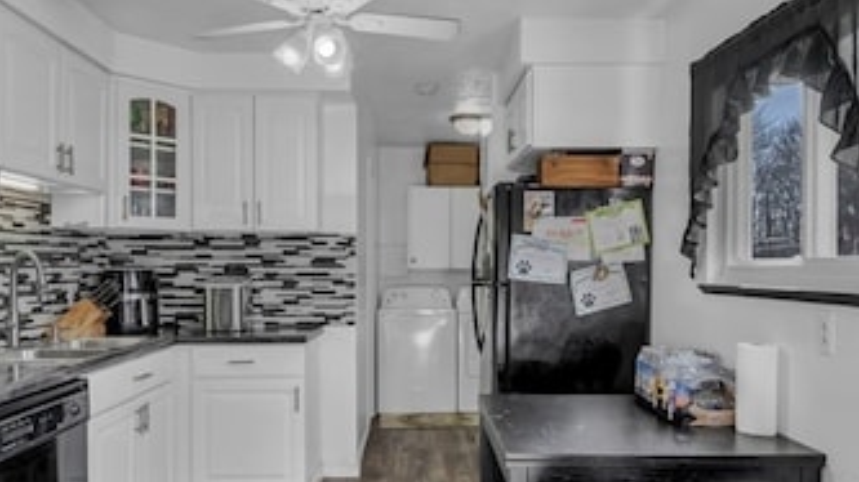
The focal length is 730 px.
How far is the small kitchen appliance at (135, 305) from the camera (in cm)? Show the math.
Edges: (135, 268), (135, 335)
Physical span: about 35.6 cm
Span in pixels = 335 - 268 = 67 px
Distance from the camera = focal length * physical span / span in pixels = 730 * 35.6 / 67 = 387.9 cm
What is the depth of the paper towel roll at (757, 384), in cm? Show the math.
Edges: (757, 343), (756, 436)
Physical span: about 26.2 cm
Span in pixels = sqrt((757 - 756)^2 + (436 - 343)^2) = 93 px
Distance from the camera = focal length * physical span / span in pixels = 730 * 26.2 / 93 = 205.7 cm
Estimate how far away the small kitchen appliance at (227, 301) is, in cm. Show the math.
Edges: (227, 275), (227, 334)
Physical span: about 31.3 cm
Span in pixels = 334 - 275 = 59 px
Distance from the camera = focal length * physical span / span in pixels = 730 * 31.3 / 59 = 387.3 cm
